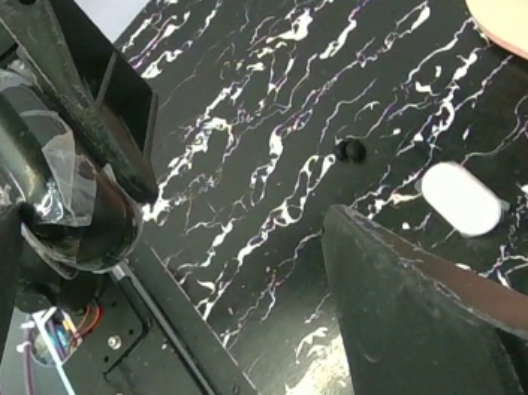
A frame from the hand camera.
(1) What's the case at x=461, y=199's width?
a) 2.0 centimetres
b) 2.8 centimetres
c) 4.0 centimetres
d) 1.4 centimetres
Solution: c) 4.0 centimetres
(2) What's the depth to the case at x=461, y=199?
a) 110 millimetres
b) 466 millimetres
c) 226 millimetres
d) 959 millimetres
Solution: b) 466 millimetres
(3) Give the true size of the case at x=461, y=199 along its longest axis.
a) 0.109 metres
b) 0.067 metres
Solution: b) 0.067 metres
